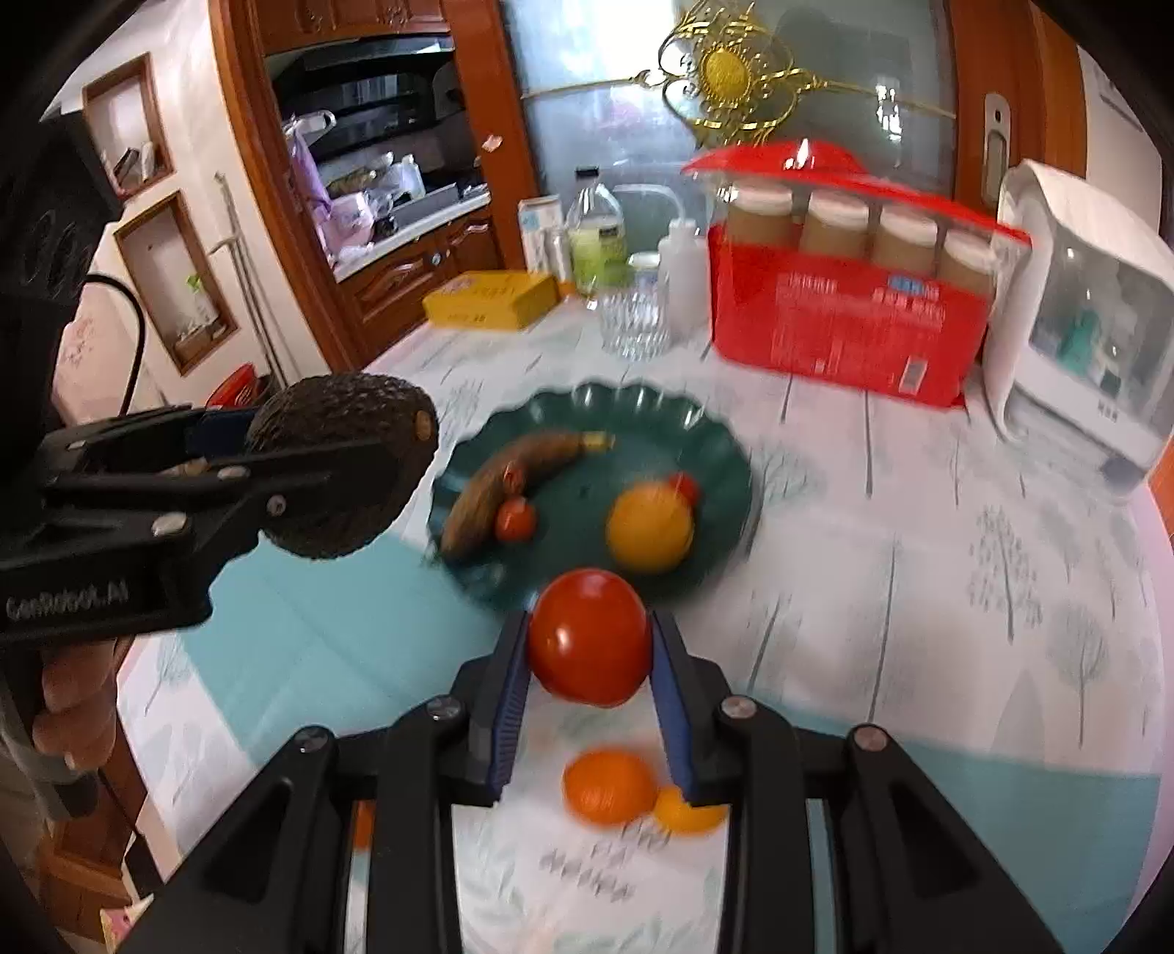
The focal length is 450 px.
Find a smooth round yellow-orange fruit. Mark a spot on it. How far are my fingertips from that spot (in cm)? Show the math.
Where the fingertips would meet: pixel (592, 628), depth ≈ 12.9 cm
Smooth round yellow-orange fruit: pixel (650, 525), depth ≈ 26.3 cm
Ahead = object depth − fingertip depth = 26.3 − 12.9 = 13.4 cm
Right of the fingertips ≈ 3.5 cm
Down from the fingertips ≈ -2.4 cm
Distance = √(ahead² + right² + down²) = √(13.4² + 3.5² + (-2.4)²) = 14.1 cm
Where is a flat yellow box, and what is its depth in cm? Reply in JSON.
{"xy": [492, 298], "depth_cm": 54.8}
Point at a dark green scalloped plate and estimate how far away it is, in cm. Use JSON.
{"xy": [705, 434], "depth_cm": 35.2}
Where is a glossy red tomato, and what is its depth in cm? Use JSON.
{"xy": [589, 637], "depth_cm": 10.3}
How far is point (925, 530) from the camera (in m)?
0.280
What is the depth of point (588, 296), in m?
0.578
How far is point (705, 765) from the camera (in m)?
0.068
